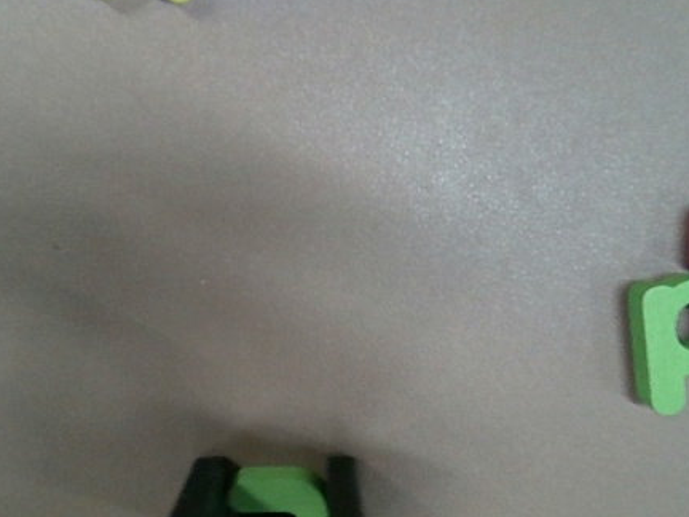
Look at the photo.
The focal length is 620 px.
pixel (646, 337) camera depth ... 14.8 cm
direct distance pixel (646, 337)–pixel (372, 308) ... 6.5 cm
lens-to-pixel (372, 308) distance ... 15.0 cm
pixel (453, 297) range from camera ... 15.1 cm
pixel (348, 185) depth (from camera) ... 14.6 cm
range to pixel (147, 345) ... 14.7 cm
